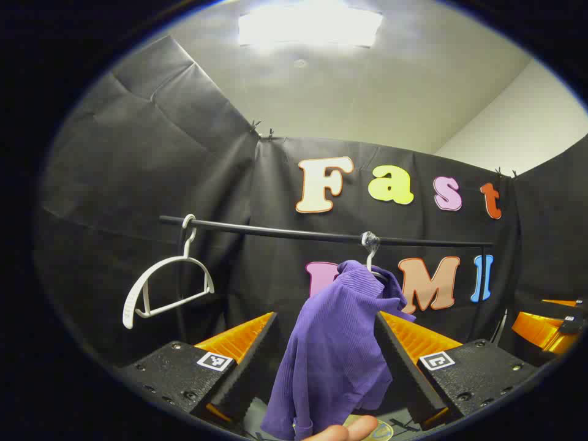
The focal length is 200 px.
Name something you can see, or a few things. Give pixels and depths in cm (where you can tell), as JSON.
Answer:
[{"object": "purple ribbed shirt", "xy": [334, 355], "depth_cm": 19.8}, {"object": "empty white hanger", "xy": [166, 288]}, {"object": "black rail", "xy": [279, 231], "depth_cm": 34.1}]

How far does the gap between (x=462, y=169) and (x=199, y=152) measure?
1.296 m

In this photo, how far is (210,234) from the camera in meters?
0.641

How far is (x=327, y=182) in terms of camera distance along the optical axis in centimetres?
84.4

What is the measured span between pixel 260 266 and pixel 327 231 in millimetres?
313

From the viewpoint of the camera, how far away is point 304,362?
17.3 centimetres

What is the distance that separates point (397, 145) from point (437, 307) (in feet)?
7.240

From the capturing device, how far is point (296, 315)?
0.677 metres

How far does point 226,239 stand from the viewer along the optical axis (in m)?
0.703

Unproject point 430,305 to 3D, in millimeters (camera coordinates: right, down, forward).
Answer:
(547, 408, 592)

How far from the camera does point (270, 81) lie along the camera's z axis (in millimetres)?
1463

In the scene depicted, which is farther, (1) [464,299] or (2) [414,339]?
(1) [464,299]

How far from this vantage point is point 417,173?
81.1 cm

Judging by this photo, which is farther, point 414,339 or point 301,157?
point 301,157

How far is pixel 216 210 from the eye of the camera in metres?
0.676

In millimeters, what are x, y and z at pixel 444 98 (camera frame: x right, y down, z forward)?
(1391, -1406, 1109)

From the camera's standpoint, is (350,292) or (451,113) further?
(451,113)

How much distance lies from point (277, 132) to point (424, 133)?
179.5 cm
